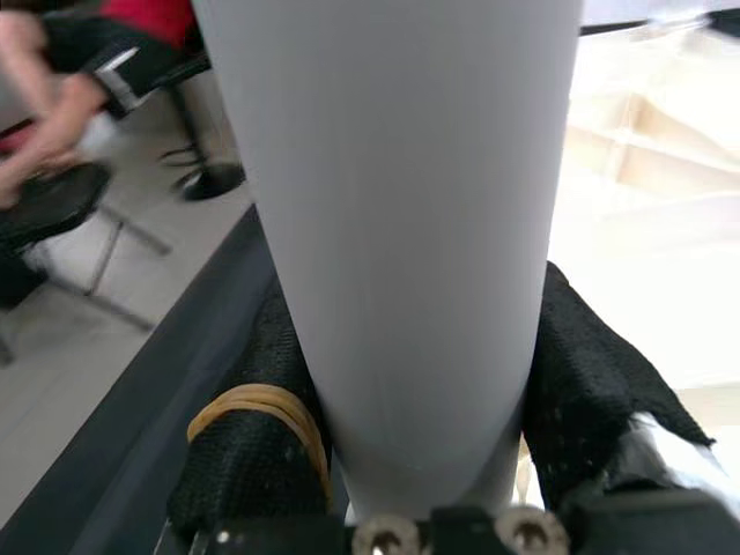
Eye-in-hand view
So how far away from us is the spot at pixel 396,139 in this picture? The spot at pixel 396,139 sits about 5.2cm away.
How much further from the lens than the spot at pixel 389,456 is the spot at pixel 115,516? About 14.0cm further away.
How much distance lies between the spot at pixel 502,474 and the spot at pixel 116,389, point to point? Somewhere around 25.9cm.
